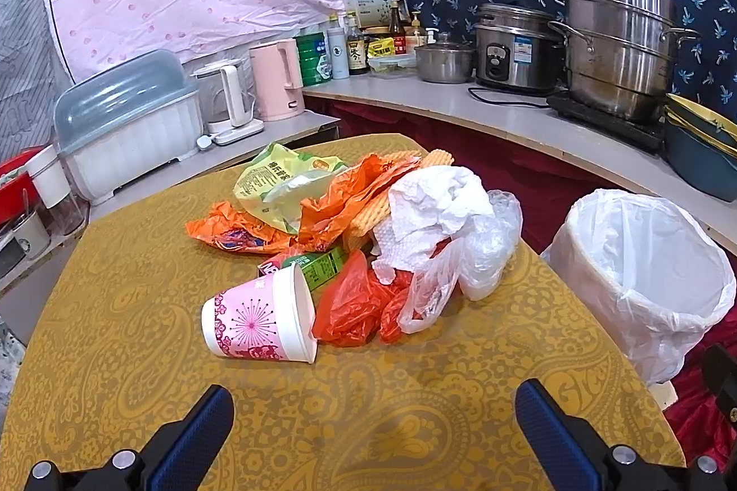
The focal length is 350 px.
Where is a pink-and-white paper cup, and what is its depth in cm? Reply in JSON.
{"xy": [265, 317], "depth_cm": 25.1}
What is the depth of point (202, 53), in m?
0.791
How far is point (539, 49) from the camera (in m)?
0.686
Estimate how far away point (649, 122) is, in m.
0.515
